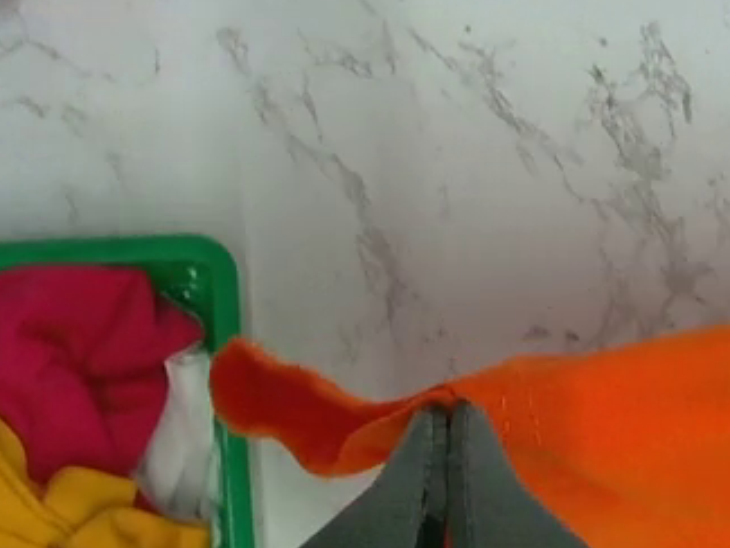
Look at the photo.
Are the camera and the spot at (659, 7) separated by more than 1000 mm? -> no
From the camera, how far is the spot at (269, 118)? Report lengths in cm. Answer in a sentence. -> The spot at (269, 118) appears at a camera distance of 46.2 cm.
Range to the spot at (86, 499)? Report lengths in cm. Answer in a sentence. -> The camera is separated from the spot at (86, 499) by 37.1 cm.
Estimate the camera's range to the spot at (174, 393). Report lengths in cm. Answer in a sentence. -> In camera coordinates, the spot at (174, 393) has a depth of 41.3 cm.
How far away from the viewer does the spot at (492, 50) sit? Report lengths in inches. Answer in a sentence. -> The range from the camera to the spot at (492, 50) is 19.1 in.
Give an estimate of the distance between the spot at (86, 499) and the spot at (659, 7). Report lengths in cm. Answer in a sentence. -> The segment joining the spot at (86, 499) and the spot at (659, 7) has a length of 39.9 cm.
